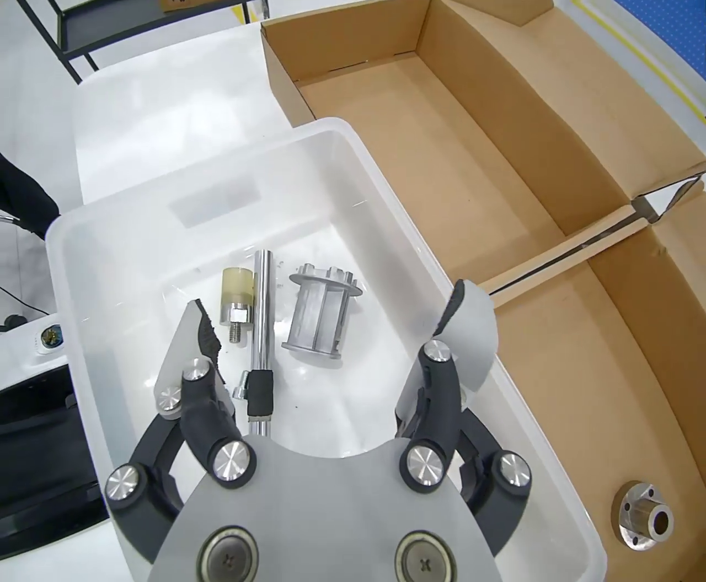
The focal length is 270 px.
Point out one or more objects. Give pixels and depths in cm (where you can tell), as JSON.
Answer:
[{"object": "clear plastic bin", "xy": [88, 219]}, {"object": "slotted metal cylinder", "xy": [320, 313], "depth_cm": 20.6}, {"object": "long steel rod", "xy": [261, 313], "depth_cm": 22.5}, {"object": "round metal flange", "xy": [645, 521]}]

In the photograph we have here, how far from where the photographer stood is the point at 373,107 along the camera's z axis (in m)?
0.301

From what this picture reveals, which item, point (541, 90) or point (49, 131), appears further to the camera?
point (49, 131)

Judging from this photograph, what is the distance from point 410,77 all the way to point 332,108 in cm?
11.7

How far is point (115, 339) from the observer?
220mm

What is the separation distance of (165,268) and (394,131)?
275 mm

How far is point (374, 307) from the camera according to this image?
0.780 ft

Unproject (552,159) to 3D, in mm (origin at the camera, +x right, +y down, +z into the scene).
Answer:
(219, -126, 251)

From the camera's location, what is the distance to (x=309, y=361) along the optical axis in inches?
8.77

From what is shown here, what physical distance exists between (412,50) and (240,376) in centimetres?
44.0

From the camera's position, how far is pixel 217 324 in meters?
0.230

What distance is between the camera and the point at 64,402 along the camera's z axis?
524 mm

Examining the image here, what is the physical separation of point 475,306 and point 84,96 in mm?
464

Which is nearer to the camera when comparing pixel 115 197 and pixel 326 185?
pixel 115 197

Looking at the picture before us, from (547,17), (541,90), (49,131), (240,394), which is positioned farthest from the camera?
(49,131)

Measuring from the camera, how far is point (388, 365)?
0.733 feet

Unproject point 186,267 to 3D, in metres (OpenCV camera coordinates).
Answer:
(-0.139, -0.014, 0.242)

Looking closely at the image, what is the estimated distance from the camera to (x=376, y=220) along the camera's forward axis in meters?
0.189
